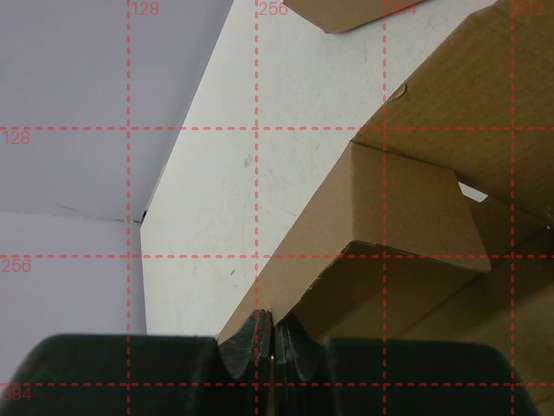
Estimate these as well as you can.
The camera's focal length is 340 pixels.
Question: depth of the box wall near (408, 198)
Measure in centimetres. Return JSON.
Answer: {"value_cm": 10.1}

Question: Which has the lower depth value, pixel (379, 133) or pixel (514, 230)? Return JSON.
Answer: {"value": "pixel (379, 133)"}

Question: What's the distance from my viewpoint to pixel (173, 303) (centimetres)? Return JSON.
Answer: {"value_cm": 56.8}

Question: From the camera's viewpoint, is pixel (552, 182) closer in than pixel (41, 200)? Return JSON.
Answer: {"value": true}

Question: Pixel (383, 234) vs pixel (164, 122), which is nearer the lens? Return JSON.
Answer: {"value": "pixel (383, 234)"}

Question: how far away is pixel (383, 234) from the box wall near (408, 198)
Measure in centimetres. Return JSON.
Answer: {"value_cm": 1.9}

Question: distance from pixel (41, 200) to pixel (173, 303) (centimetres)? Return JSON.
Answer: {"value_cm": 41.9}

